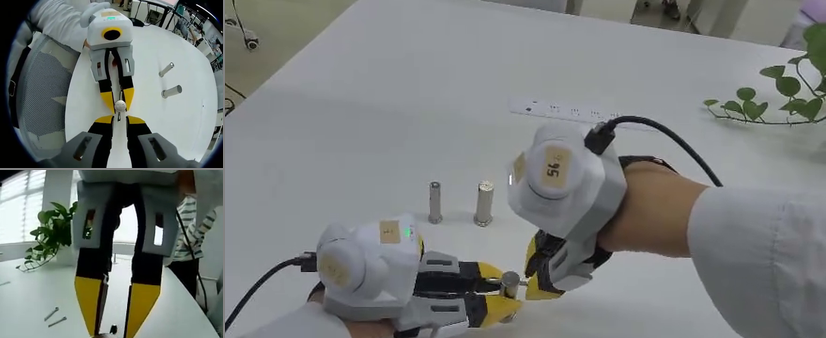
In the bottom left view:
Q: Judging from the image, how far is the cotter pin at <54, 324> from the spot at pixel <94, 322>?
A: Roughly 14.6 centimeters.
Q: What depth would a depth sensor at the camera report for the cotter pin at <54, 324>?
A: Roughly 22.2 centimeters.
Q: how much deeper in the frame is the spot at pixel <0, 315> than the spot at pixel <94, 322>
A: Estimated 11.5 centimeters.
